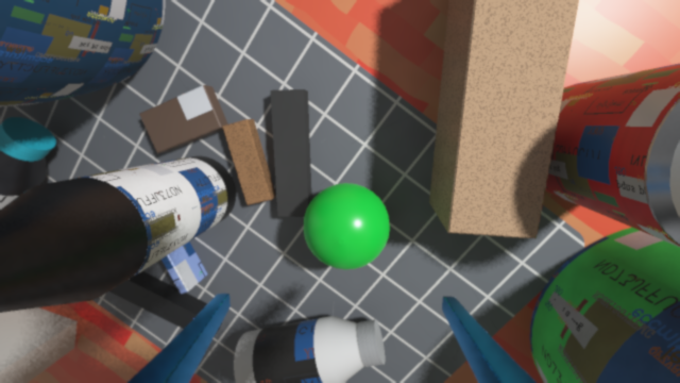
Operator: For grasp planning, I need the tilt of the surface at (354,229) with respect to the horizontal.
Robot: approx. 22°
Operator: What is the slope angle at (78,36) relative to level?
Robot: approx. 84°
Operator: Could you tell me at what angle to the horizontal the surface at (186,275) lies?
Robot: approx. 89°
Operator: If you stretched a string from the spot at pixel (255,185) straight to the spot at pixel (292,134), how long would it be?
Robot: approx. 5 cm
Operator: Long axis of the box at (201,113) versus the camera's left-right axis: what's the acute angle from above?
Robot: approx. 20°
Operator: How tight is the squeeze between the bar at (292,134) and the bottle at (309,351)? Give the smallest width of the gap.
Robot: approx. 8 cm
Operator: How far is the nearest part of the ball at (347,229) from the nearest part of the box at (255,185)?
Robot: approx. 3 cm
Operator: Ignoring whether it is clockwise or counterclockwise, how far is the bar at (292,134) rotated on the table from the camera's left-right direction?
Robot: approx. 89°
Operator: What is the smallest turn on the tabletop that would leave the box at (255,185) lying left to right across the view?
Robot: approx. 76°
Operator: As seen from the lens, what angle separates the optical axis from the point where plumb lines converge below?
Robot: approx. 14°
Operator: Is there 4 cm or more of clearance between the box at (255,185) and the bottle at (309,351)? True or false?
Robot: true
